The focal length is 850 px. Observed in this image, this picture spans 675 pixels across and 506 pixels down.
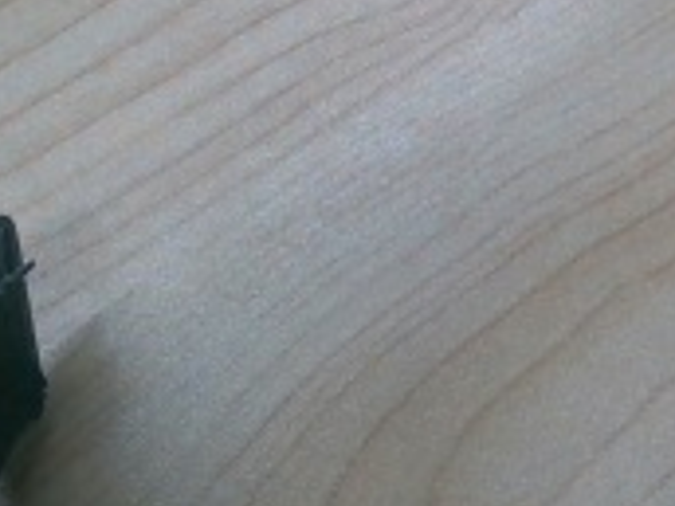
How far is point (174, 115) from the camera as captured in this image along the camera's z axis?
0.113m

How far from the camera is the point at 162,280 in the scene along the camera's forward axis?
10.3 cm

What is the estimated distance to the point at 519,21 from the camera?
11.6cm

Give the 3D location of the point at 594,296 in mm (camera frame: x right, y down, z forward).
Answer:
(31, 5, 100)

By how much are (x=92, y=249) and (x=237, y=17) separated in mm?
38

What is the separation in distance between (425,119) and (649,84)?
0.030 m

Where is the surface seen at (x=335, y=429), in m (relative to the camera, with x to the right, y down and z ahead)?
(0.000, 0.020, 0.095)

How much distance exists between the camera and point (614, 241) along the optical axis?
4.04 inches

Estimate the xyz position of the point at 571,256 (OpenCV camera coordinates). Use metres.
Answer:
(0.028, 0.000, 0.102)

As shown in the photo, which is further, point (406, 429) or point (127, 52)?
point (127, 52)

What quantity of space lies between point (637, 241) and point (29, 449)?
0.075 meters

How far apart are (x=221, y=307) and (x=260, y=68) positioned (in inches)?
1.34

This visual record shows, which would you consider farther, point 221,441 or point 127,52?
point 127,52

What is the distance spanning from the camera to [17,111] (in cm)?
11.4

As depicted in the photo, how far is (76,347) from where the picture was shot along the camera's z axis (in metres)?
0.100

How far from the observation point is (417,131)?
110mm

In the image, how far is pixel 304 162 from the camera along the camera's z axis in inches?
4.29

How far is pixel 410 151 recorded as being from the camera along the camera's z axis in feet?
0.357

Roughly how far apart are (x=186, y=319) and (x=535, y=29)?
6.1 cm
